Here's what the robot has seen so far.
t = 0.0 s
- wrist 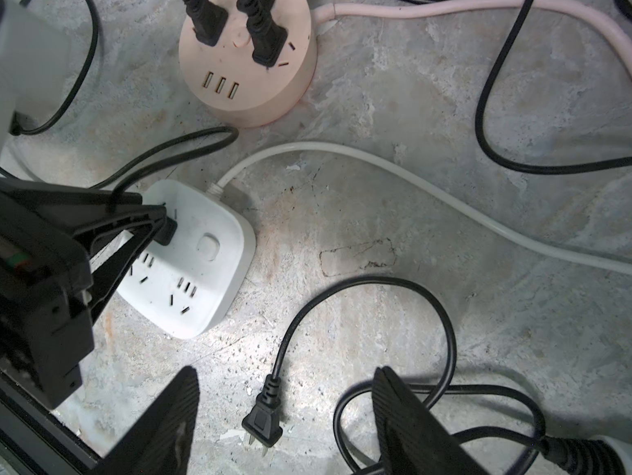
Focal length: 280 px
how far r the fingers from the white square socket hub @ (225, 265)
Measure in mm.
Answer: 116 millimetres
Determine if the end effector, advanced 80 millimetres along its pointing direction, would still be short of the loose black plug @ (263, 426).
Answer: No
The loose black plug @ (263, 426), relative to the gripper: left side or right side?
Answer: Left
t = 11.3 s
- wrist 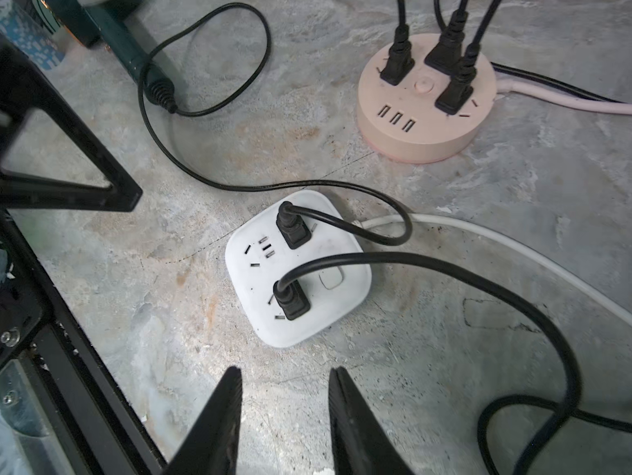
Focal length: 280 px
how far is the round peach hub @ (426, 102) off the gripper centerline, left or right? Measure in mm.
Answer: Right by 119 millimetres
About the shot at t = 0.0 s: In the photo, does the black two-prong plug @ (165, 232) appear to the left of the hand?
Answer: Yes
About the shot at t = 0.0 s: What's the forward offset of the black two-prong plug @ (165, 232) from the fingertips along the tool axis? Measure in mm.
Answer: 122 millimetres
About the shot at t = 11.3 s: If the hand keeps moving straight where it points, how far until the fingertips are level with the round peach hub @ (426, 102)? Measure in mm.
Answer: 187 millimetres
